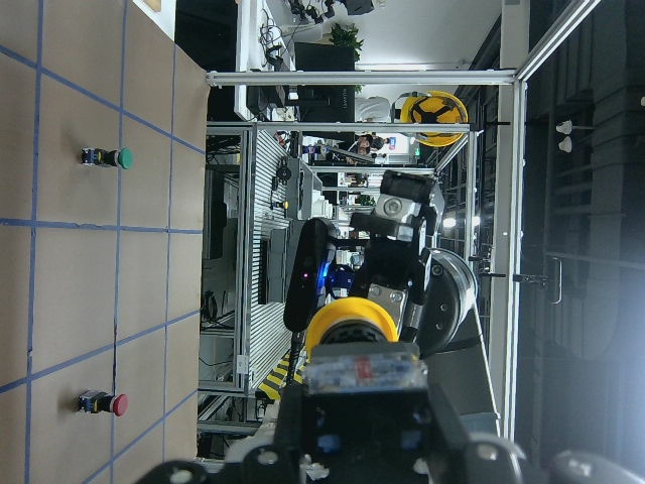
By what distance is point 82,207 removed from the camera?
83.6cm

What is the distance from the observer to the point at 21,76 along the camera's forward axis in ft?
2.23

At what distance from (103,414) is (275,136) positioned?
152.3 centimetres

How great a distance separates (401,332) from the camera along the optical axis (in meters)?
0.25

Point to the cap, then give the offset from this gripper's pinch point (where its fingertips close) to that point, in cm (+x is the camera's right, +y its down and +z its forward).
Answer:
(352, 323), offset (-0.2, -2.7, 1.7)

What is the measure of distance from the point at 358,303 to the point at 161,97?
1074 millimetres

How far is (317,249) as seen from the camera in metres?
0.33

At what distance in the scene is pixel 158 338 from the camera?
115.6 centimetres

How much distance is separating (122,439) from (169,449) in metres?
0.28

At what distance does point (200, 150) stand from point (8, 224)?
0.74 metres

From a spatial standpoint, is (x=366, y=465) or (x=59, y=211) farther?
(x=59, y=211)

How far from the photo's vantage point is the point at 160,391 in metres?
1.18

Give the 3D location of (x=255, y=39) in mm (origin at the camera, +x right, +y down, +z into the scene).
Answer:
(-307, -865, 2001)

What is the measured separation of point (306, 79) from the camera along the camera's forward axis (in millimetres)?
1374

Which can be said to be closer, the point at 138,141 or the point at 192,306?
the point at 138,141

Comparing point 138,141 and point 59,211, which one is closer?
point 59,211

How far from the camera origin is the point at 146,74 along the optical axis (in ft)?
3.41

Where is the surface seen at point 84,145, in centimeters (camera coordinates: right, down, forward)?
(-43.5, -17.1, 83.4)
